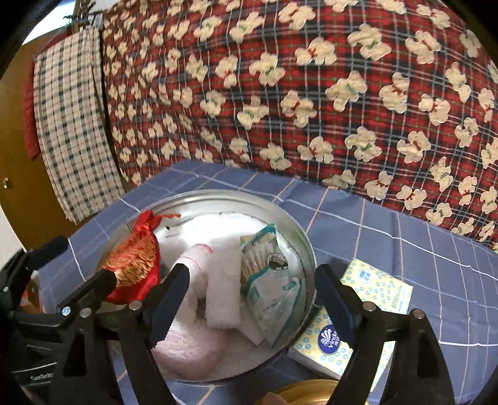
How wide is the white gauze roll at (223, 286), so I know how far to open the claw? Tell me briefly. Maybe 3.1 cm.
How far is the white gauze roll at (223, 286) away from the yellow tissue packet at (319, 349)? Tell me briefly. roughly 10.4 cm
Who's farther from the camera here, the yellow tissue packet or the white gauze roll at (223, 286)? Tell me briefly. I'd go with the white gauze roll.
